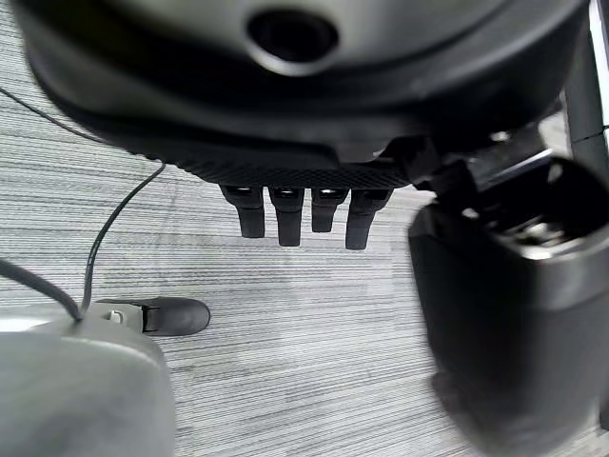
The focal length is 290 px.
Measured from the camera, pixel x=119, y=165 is 21 inches away.
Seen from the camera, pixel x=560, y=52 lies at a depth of 2 inches.
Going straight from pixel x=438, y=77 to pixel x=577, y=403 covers 4 inches.
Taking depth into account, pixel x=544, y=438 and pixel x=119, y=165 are 26 inches apart.
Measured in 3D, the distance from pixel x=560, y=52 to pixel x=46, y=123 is 28 inches.
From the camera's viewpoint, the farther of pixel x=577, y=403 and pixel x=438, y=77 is pixel x=577, y=403.
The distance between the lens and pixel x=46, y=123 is 20 inches.
